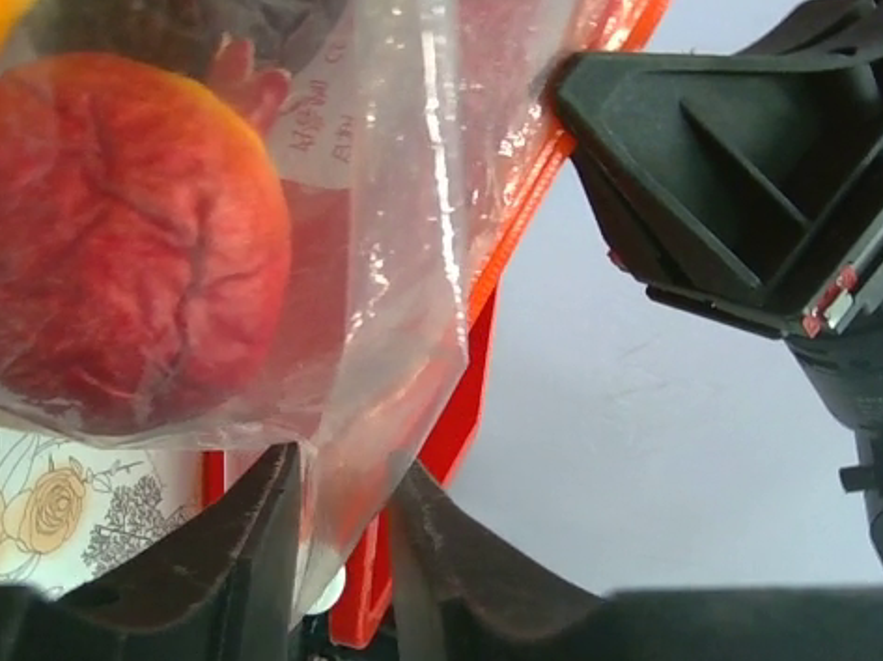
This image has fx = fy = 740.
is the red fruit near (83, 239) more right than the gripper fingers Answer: No.
